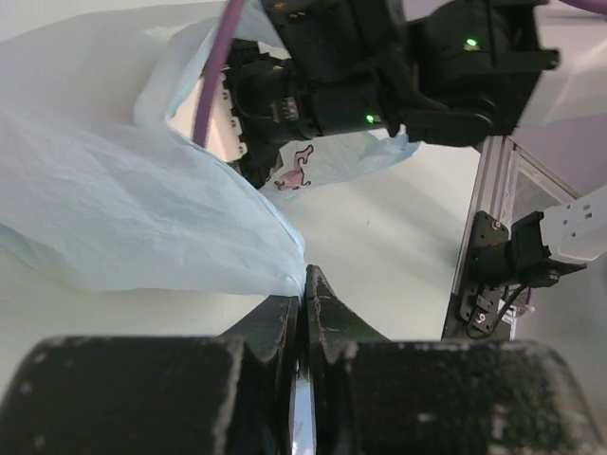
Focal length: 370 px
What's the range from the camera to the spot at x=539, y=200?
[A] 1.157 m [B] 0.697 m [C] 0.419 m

[B]

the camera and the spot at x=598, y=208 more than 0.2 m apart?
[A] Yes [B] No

[A]

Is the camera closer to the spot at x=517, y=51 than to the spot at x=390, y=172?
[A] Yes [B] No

[A]

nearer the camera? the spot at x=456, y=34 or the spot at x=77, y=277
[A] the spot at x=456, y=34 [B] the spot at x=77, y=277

[A]

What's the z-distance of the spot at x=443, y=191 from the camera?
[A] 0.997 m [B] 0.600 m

[B]

